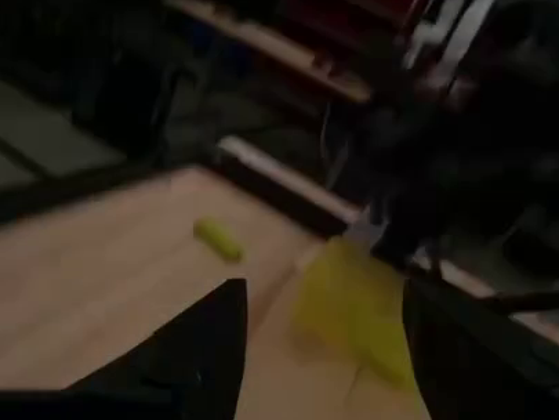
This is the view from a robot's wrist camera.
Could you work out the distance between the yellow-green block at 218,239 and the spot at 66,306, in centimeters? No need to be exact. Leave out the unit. 21
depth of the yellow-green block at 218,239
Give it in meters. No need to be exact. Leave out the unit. 0.58
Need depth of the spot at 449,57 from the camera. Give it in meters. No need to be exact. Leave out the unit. 2.33
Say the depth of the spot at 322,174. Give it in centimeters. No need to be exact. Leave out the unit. 320
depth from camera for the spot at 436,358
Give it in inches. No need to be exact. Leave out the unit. 3
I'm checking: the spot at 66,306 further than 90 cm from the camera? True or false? false
